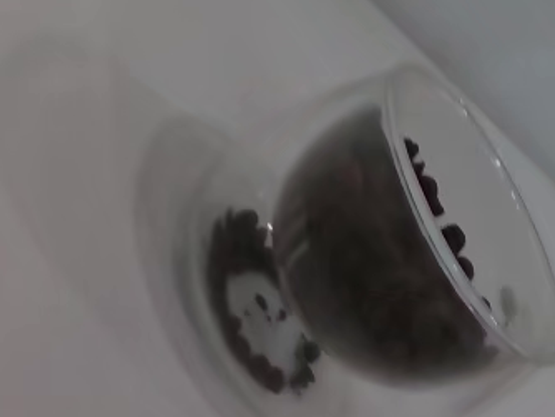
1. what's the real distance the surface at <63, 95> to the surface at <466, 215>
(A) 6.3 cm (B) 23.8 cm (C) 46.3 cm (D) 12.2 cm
(D) 12.2 cm
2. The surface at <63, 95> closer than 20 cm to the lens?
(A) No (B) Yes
(A) No
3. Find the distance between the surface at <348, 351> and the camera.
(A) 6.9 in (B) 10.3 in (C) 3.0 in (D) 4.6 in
(B) 10.3 in
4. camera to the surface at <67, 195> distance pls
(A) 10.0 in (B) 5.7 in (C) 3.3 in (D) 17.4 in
(A) 10.0 in
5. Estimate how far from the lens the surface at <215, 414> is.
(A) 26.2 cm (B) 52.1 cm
(A) 26.2 cm
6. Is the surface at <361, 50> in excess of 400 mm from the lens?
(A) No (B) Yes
(B) Yes
